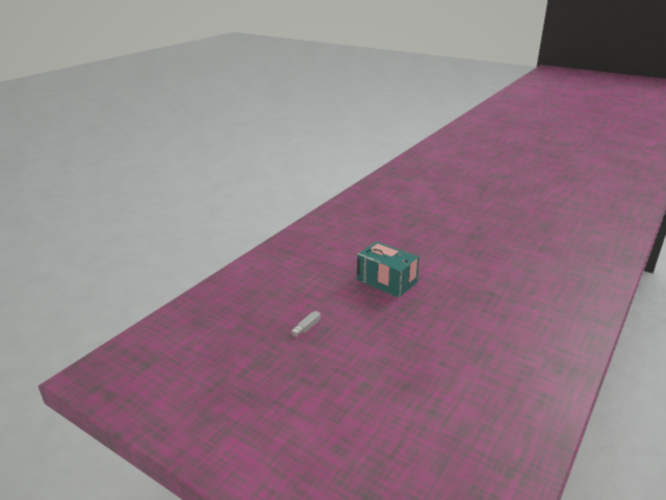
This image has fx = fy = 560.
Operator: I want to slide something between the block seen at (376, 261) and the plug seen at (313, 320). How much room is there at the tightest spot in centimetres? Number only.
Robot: 9.8
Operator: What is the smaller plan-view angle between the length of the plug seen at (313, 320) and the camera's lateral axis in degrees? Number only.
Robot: 55
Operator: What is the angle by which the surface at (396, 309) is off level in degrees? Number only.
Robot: 0
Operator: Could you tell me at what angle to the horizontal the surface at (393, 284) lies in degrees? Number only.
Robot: 90
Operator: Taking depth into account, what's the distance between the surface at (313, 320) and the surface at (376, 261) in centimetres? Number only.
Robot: 11.9
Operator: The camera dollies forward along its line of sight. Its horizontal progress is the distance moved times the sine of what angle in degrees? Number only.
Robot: 60
